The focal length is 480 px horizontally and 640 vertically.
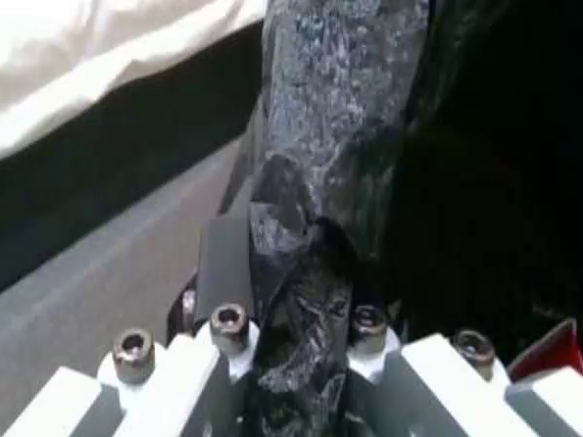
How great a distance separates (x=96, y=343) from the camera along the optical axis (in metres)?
0.49

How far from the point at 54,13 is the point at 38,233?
167 mm

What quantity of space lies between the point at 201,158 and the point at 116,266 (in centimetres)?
17.6

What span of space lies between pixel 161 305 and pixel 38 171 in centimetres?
20.2

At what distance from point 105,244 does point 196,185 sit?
0.15 meters

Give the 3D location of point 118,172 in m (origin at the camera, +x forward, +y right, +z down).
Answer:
(0.509, -0.191, -0.037)

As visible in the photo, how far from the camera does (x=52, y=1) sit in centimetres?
35.6

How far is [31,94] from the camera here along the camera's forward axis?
364 millimetres

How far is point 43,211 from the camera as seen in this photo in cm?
44.0

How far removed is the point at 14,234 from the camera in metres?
0.42

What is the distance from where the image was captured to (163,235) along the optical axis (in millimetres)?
565

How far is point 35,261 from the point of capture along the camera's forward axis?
443 millimetres

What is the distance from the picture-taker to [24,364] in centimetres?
42.0

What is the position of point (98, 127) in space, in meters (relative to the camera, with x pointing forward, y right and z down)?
(0.474, -0.200, -0.070)

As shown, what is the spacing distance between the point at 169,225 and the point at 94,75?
195mm

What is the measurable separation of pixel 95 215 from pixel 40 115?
0.442 feet

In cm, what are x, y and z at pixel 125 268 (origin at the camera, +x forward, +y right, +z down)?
(51.7, -18.5, 4.2)

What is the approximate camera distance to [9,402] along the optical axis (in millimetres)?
411
